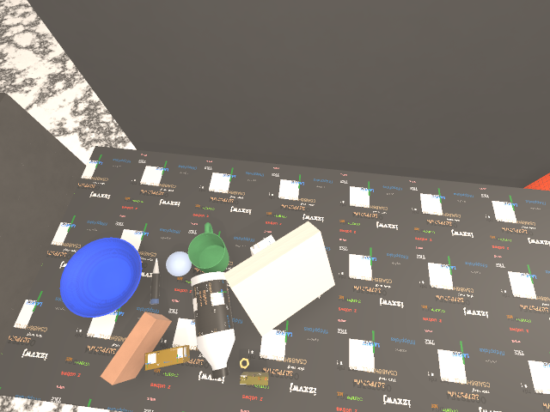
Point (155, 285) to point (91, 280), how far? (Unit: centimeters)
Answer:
14
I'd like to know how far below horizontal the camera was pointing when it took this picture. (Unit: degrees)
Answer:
66
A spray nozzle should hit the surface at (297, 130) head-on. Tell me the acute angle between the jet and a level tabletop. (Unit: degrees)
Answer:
0
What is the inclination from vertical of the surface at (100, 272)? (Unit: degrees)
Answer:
90
